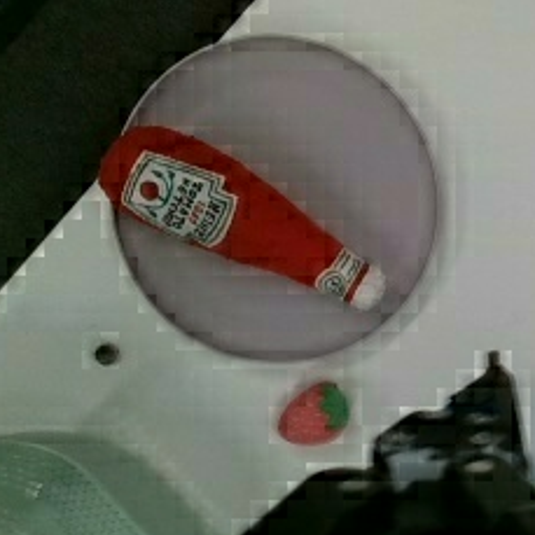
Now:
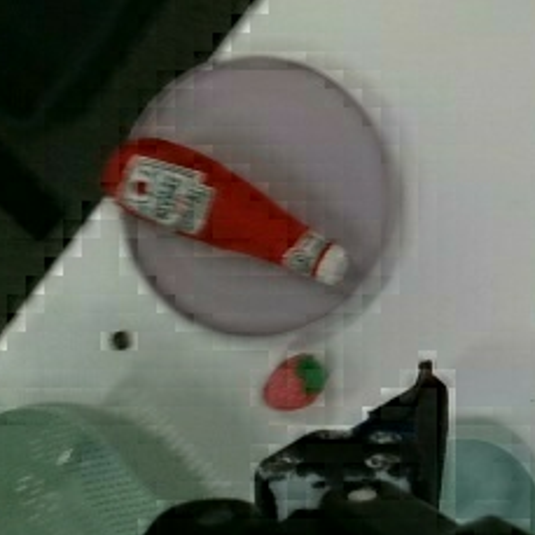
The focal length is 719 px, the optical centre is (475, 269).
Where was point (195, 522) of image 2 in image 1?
on the gripper
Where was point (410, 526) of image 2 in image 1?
on the gripper
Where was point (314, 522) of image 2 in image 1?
on the gripper
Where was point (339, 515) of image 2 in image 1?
on the gripper
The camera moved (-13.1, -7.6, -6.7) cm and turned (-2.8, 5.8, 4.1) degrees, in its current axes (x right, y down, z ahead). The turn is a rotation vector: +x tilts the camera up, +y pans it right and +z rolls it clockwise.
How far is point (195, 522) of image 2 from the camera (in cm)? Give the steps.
Match in image 1: it moves with the camera, so can't triangulate
Depth by eye: about 9.3 cm
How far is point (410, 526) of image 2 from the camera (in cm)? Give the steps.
Match in image 1: it moves with the camera, so can't triangulate
Depth by eye: about 9.2 cm
